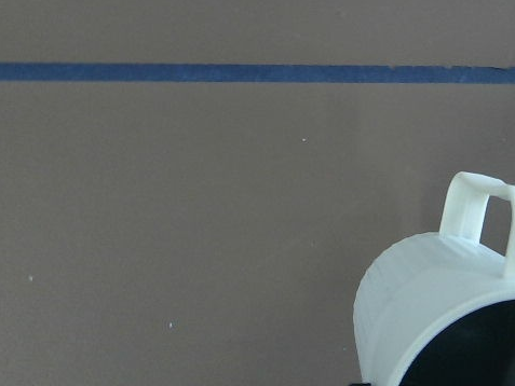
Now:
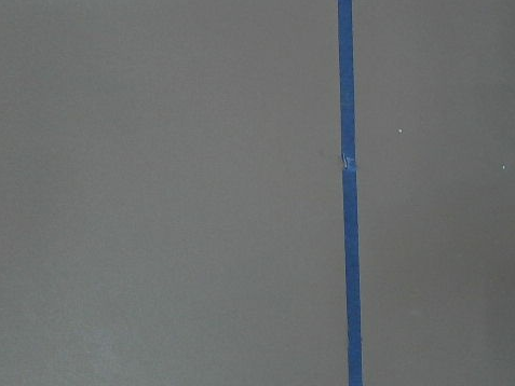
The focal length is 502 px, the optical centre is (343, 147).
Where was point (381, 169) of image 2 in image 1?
[7, 330]
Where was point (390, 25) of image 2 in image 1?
[14, 144]
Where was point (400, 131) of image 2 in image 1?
[31, 280]
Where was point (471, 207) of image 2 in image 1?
[129, 376]
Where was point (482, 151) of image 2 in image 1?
[142, 306]
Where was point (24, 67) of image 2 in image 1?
out of view
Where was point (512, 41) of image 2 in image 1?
[181, 167]
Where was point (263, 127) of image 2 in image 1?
out of view
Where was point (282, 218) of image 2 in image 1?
out of view
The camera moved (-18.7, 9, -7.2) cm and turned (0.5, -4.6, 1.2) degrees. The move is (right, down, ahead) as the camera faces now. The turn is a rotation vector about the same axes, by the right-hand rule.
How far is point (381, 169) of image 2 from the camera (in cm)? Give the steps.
Same point in image 1: (7, 330)
Lens distortion: small
Corrected for the turn = (7, 330) rotated by (-0.5, 4.6, -1.2) degrees = (65, 332)
Disparity in x = 65 − 381 = -316 px
Pixels from centre = 65 − 343 = -278 px
Depth = (focal length × move right − pixels from centre × move ahead) / disparity = (502 × (-18.7) − (-278) × (-7.2)) / (-316) = (-9387.4 − 2001.6) / (-316) = -11389 / (-316) = 36.0 cm
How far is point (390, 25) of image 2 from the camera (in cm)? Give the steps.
Same point in image 1: (14, 144)
Lens distortion: small
Corrected for the turn = (14, 144) rotated by (-0.5, 4.6, -1.2) degrees = (69, 155)
Disparity in x = 69 − 390 = -321 px
Pixels from centre = 69 − 343 = -274 px
Depth = (focal length × move right − pixels from centre × move ahead) / disparity = (502 × (-18.7) − (-274) × (-7.2)) / (-321) = (-9387.4 − 1972.8) / (-321) = -11360.2 / (-321) = 35.4 cm
